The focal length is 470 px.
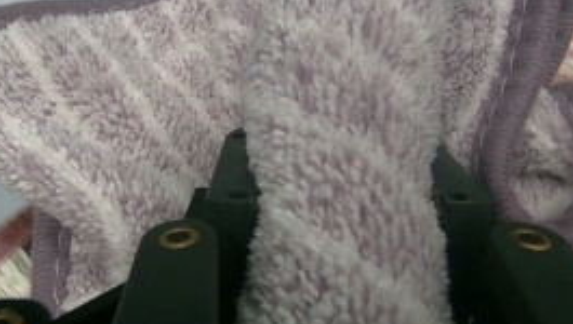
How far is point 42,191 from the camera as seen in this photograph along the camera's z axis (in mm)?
96

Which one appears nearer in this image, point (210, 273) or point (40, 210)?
point (210, 273)

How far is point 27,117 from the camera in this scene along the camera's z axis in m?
0.101

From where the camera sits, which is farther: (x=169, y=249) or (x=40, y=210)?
(x=40, y=210)

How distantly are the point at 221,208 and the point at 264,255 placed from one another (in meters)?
0.010

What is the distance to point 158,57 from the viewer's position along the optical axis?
13.5cm

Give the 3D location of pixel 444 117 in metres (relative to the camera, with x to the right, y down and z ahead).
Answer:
(0.039, -0.011, 0.116)

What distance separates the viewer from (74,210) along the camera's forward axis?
0.095 m

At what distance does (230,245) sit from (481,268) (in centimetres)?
3.8

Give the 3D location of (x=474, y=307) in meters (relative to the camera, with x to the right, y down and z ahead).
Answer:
(0.028, 0.022, 0.070)

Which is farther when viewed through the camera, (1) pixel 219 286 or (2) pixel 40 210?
(2) pixel 40 210

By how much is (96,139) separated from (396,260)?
7.2cm

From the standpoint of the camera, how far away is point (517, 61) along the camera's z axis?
0.115 metres

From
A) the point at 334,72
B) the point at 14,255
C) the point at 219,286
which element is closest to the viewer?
the point at 219,286

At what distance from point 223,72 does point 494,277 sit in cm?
8.7

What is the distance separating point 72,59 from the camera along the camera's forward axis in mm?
121

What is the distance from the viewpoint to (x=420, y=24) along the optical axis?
0.089 metres

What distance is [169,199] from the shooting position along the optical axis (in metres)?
0.101

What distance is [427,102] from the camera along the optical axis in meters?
0.088

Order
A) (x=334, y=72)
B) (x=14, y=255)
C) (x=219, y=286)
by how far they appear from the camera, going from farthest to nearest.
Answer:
1. (x=14, y=255)
2. (x=334, y=72)
3. (x=219, y=286)

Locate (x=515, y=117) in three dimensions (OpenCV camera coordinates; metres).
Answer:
(0.055, -0.011, 0.111)

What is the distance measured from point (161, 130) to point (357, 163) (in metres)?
0.054
